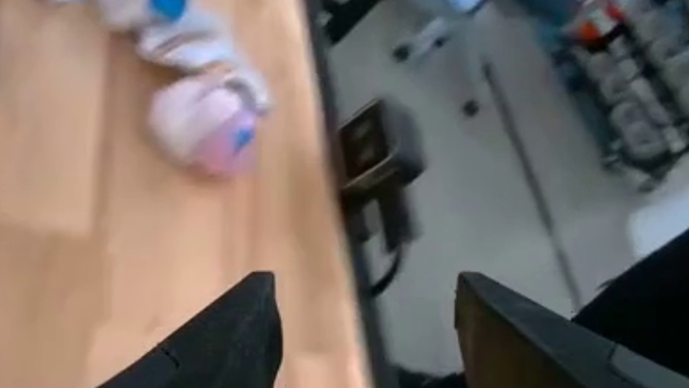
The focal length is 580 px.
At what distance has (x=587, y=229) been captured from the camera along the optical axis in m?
2.808

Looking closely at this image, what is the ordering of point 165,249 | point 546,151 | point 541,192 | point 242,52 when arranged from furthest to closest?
point 546,151, point 541,192, point 242,52, point 165,249

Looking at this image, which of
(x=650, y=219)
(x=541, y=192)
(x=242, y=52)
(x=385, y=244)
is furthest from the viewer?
(x=650, y=219)

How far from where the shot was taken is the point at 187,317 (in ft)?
0.783

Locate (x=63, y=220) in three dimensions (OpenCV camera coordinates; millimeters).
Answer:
(-112, 11, 224)

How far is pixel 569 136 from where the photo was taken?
3335mm

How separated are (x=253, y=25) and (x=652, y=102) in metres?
3.584

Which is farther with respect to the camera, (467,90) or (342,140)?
(467,90)

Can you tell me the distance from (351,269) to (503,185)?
2215 mm

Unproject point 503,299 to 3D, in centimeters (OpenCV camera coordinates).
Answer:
(2.4, 1.6, 9.1)

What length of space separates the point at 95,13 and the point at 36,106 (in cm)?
7.6

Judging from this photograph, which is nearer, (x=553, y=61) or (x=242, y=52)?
(x=242, y=52)

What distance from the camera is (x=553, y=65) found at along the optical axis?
12.707 feet

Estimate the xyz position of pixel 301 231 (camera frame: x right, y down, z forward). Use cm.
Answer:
(-2.4, 2.0, 31.3)

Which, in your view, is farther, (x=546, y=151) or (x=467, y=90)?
(x=546, y=151)

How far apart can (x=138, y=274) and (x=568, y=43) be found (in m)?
3.946

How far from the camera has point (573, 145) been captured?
3.307 metres

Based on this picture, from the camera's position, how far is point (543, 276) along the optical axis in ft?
7.380

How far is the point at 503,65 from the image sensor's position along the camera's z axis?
3226mm

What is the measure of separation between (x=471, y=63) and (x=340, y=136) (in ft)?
8.457

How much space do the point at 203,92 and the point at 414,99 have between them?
2.093 metres

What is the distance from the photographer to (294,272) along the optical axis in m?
0.293

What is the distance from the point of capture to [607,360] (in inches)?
2.77
